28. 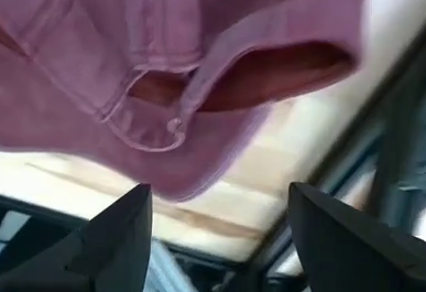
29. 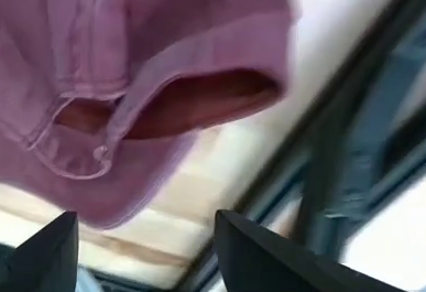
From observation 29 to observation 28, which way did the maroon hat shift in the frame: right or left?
right
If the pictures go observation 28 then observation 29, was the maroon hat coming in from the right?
yes
